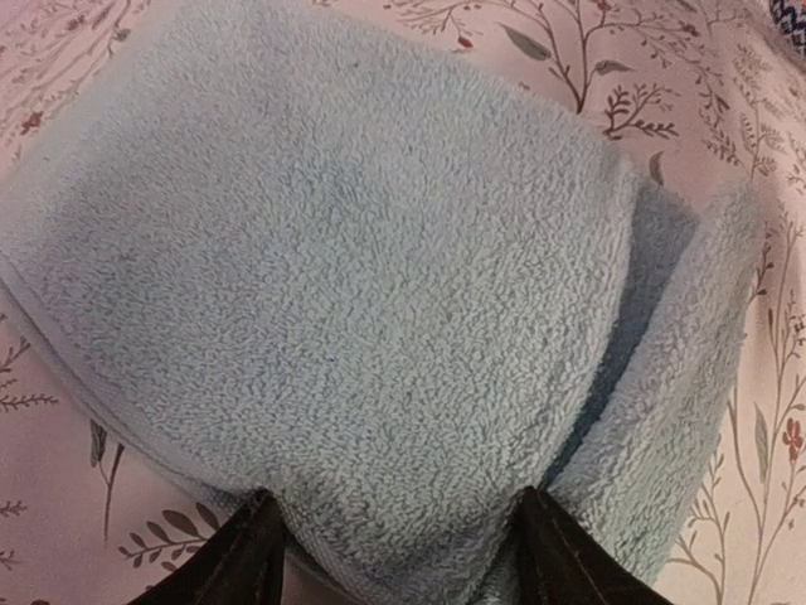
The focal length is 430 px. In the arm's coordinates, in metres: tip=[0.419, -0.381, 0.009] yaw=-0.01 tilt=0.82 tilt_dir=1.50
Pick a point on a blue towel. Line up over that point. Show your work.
Blue towel: at (336, 271)
Where the gripper would land: (400, 513)
Offset right in the image ≈ -0.017 m
Offset up in the image ≈ 0.060 m
Image right, in the arm's axes = (cos(yaw), sin(yaw)) = (cos(-0.01), sin(-0.01)) = (1.000, -0.010)
Image up, in the arm's axes = (-sin(yaw), cos(yaw)) = (0.010, 1.000)
Move = offset right · image right + offset up · image up = -0.017 · (1.000, -0.010) + 0.060 · (0.010, 1.000) = (-0.016, 0.060) m
New position = tip + move = (0.419, -0.381) + (-0.016, 0.060) = (0.403, -0.321) m
Length of the move = √((-0.016)² + 0.060²) = 0.062 m
Lined up to begin with (within 0.02 m)? 0.062 ≥ 0.02, so no
